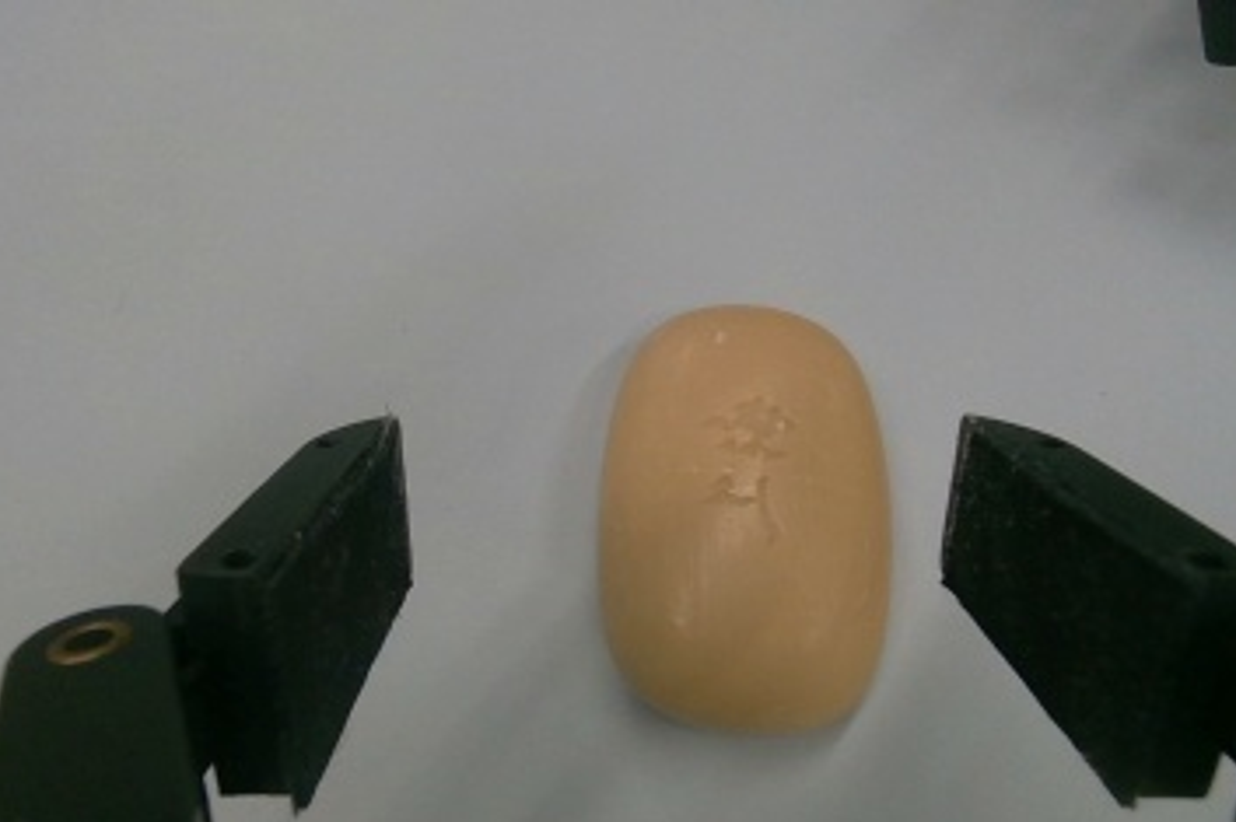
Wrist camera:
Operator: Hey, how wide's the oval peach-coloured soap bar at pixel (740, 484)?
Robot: Around 5.6 cm, I'd say.
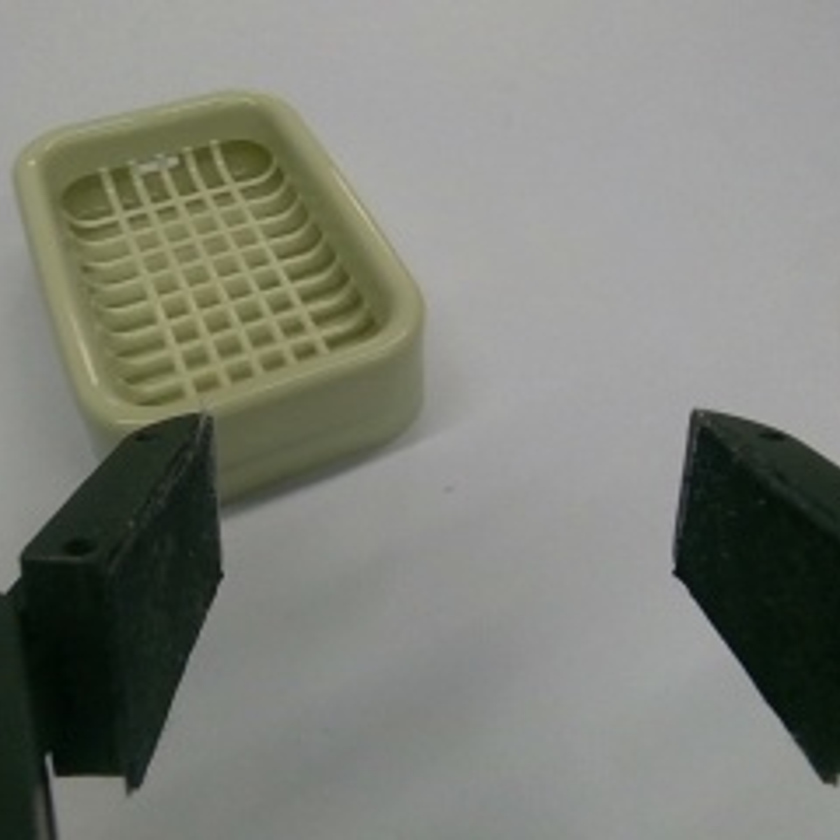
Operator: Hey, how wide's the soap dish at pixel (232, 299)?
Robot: Around 8.2 cm, I'd say.
